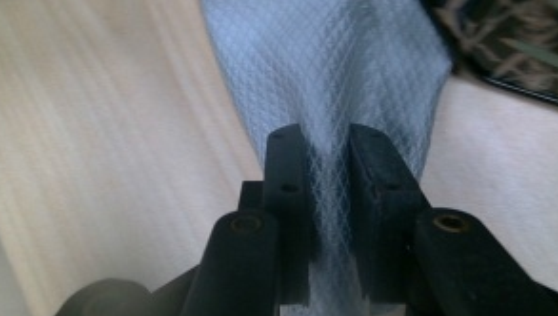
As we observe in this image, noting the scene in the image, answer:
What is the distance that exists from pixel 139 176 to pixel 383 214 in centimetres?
8.7

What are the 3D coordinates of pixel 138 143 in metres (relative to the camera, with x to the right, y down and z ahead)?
(-0.045, -0.005, 0.133)

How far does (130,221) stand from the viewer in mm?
133

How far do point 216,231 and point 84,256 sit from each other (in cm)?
8.8

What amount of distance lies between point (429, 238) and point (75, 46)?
128 mm

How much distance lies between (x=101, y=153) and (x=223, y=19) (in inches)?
2.49

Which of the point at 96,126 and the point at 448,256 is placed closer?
the point at 448,256

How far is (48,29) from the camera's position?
0.140 m

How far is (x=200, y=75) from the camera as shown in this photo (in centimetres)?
13.0

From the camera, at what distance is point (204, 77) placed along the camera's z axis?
12.9cm

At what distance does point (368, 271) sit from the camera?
0.078 metres

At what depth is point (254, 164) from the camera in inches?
4.94

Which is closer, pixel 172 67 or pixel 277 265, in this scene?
pixel 277 265

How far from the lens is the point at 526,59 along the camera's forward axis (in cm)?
9.4

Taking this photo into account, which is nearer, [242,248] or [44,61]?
[242,248]

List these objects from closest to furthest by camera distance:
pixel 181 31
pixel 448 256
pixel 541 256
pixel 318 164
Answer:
pixel 448 256, pixel 318 164, pixel 541 256, pixel 181 31

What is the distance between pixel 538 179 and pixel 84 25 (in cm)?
14.7

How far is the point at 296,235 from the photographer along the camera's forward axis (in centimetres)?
7.5

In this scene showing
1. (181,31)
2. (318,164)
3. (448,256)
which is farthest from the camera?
(181,31)

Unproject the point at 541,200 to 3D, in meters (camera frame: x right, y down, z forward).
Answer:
(0.071, 0.012, 0.110)

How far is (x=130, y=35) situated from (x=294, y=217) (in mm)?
94

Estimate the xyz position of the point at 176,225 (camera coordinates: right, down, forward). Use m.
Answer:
(-0.032, 0.021, 0.130)

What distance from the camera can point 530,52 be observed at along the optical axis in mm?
90
